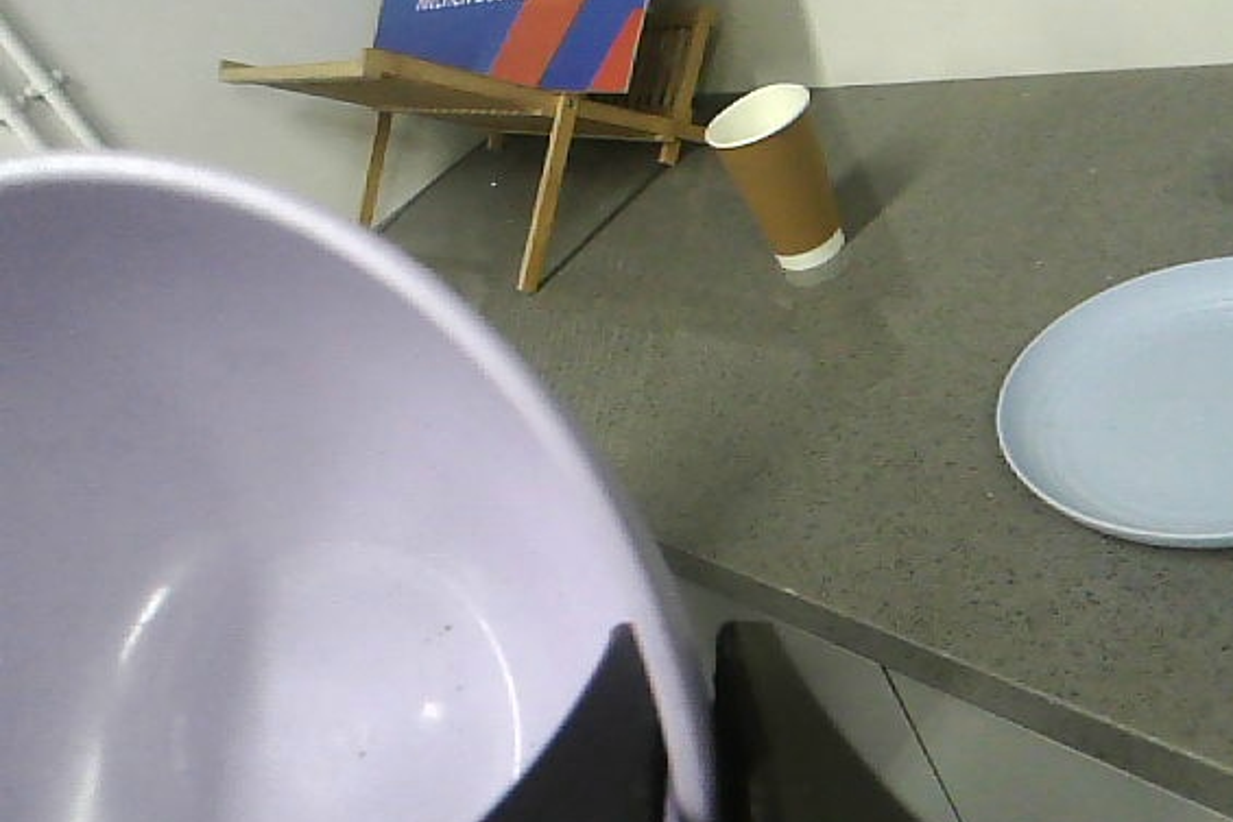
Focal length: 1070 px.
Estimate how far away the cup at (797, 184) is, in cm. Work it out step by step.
True size ≈ 14.8 cm
Edge pixels: (746, 97), (837, 251)
Size in pixels = √((837 − 746)² + (251 − 97)²) = 179 px
Depth = focal length × true size / size in pixels = 1070 × 14.8 / 179 = 88.5 cm
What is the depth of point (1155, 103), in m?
0.877
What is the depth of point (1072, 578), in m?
0.566
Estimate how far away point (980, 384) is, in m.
0.709
